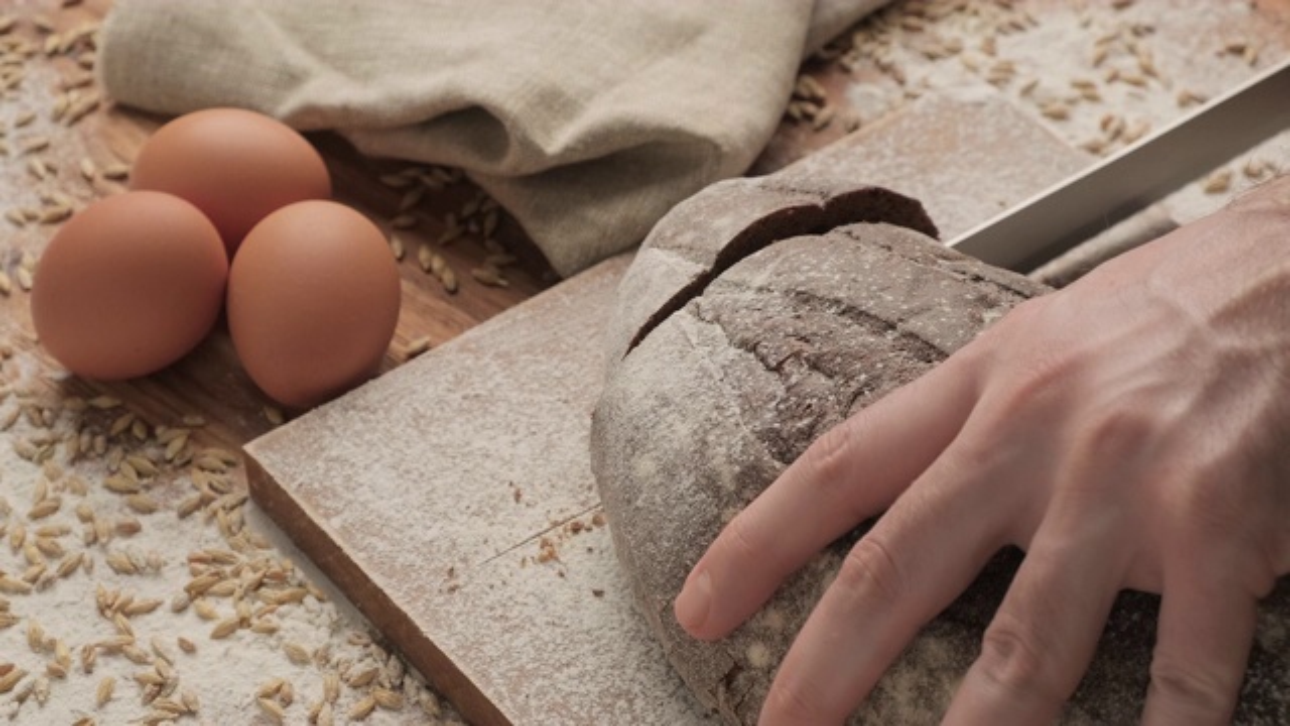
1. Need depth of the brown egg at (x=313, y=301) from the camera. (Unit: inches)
27 inches
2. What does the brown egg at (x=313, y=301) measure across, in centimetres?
4 centimetres
